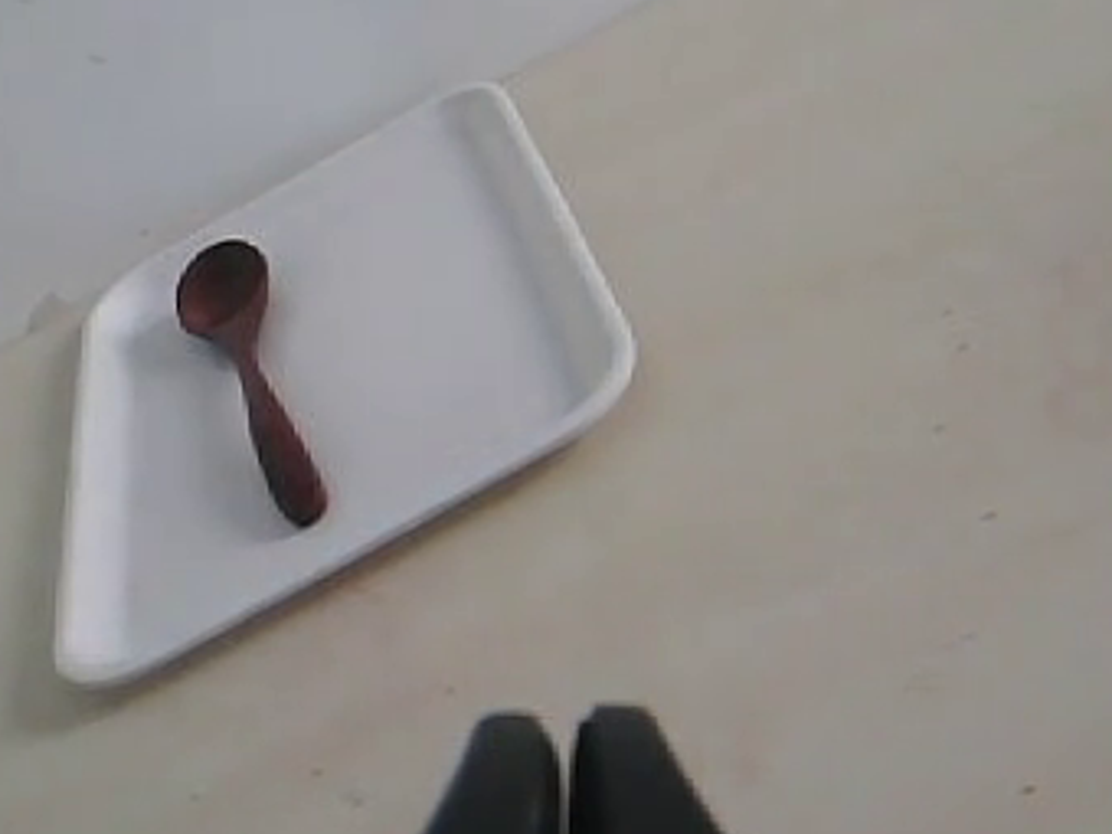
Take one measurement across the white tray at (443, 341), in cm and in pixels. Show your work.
Actual size ≈ 19.6 cm
Opposite edges: (65, 511), (576, 231)
Apparent size = √((576 − 65)² + (511 − 231)²) = 583 px
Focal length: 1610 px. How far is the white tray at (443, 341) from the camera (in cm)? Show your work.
Depth = focal length × actual size / apparent size = 1610 × 19.6 / 583 = 54.1 cm
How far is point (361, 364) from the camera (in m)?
0.549
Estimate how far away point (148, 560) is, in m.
0.516
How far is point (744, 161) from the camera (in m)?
0.538
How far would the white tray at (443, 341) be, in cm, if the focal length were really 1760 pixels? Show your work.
Depth = focal length × actual size / apparent size = 1760 × 19.6 / 583 = 59.2 cm
